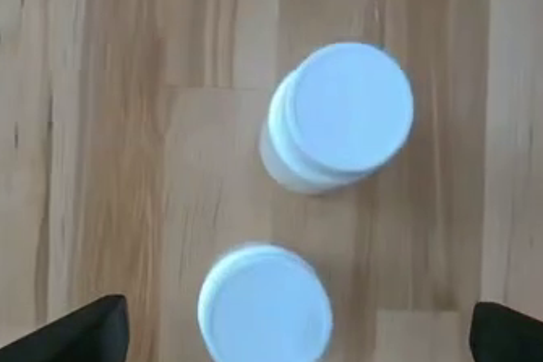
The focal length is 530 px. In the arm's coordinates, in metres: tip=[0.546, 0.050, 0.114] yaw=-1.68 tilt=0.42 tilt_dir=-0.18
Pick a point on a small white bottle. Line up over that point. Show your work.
Small white bottle: at (339, 124)
Where the gripper would land: (295, 315)
Error right in the picture ≈ 0.012 m
Error up in the picture ≈ 0.053 m
Picture right, in the arm's axes = (cos(yaw), sin(yaw)) = (cos(-1.68), sin(-1.68)) = (-0.109, -0.994)
Picture up, in the arm's axes = (-sin(yaw), cos(yaw)) = (0.994, -0.109)
Move = error right × picture right + error up × picture up = 0.012 × (-0.109, -0.994) + 0.053 × (0.994, -0.109) = (0.051, -0.018) m
Target = tip + move = (0.546, 0.050) + (0.051, -0.018) = (0.597, 0.032) m
Length of the move = √(0.051² + (-0.018)²) = 0.054 m
Lined up before moving (within 0.02 m)? 0.054 ≥ 0.02, so no
